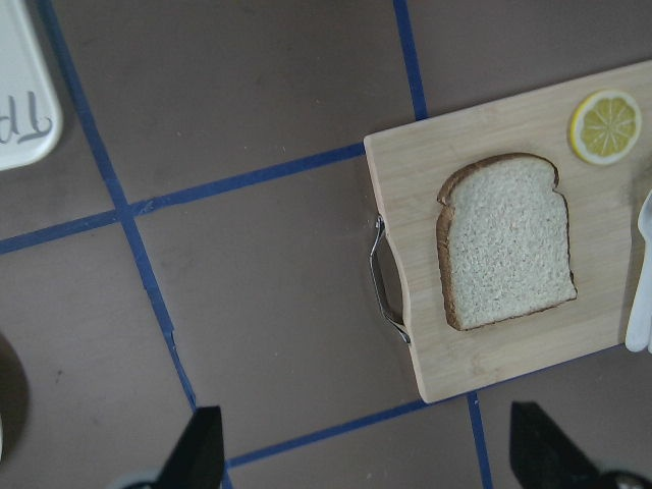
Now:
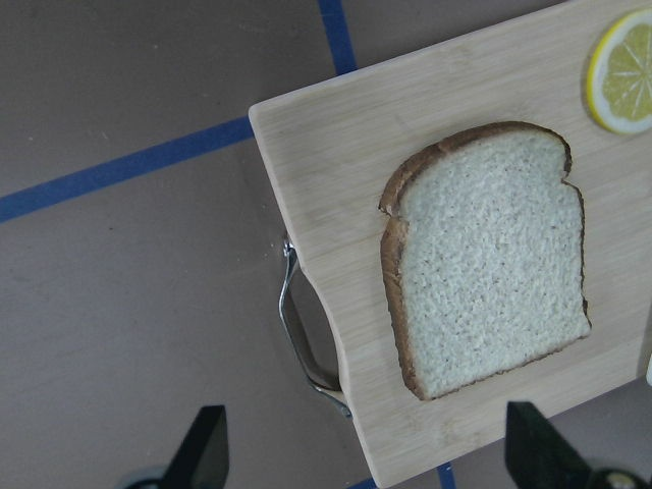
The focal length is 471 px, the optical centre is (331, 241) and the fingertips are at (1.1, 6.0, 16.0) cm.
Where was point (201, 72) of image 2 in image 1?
[339, 117]
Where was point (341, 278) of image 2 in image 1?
[411, 243]
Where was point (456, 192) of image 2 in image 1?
[485, 192]
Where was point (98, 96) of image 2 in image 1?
[283, 127]
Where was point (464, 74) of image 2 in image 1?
[492, 123]
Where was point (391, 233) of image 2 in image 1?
[443, 215]
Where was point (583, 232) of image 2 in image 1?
[568, 225]
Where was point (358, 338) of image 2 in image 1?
[418, 285]
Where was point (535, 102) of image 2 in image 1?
[536, 142]
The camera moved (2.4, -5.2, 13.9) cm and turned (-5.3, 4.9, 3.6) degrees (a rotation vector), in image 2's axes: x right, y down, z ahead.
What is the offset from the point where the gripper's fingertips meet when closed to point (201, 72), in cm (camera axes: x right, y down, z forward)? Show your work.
Match in image 1: (339, 117)
Lens distortion: small
Without the rotation = (339, 117) rotated by (5.3, -4.9, -3.6) degrees = (289, 70)
Shift in x = 289 - 201 = 88 px
Pixels from centre = 289 - 331 = -42 px
Depth = (focal length * move right - pixels from centre * move ahead) / shift = (471 * 2.4 - (-42) * 13.9) / 88 = (1130.4 - (-583.8)) / 88 = 1714.2 / 88 = 19.5 cm
Right of the camera = (x - centre x) * depth / focal length = (201 - 331) * 19.5 / 471 = -5.4 cm
Down from the camera = (y - centre y) * depth / focal length = (72 - 241) * 19.5 / 471 = -7.0 cm
Offset = (right, down, depth) - fingertips = (-5.4, -7.0, 19.5) - (1.1, 6.0, 16.0) = (-6.5, -13.0, 3.5) cm
Between the fingers? no
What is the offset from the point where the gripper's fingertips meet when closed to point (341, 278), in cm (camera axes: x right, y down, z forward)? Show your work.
Match in image 1: (411, 243)
Lens distortion: small
Without the rotation = (411, 243) rotated by (5.3, -4.9, -3.6) degrees = (369, 196)
Shift in y = 196 - 278 = -82 px
Pixels from centre = 196 - 241 = -45 px
Depth = (focal length * move down - pixels from centre * move ahead) / shift = (471 * (-5.2) - (-45) * 13.9) / (-82) = (-2449.2 - (-625.5)) / (-82) = -1823.7 / (-82) = 22.2 cm
Right of the camera = (x - centre x) * depth / focal length = (341 - 331) * 22.2 / 471 = 0.5 cm
Down from the camera = (y - centre y) * depth / focal length = (278 - 241) * 22.2 / 471 = 1.7 cm
Offset = (right, down, depth) - fingertips = (0.5, 1.7, 22.2) - (1.1, 6.0, 16.0) = (-0.6, -4.3, 6.2) cm
Between the fingers? no
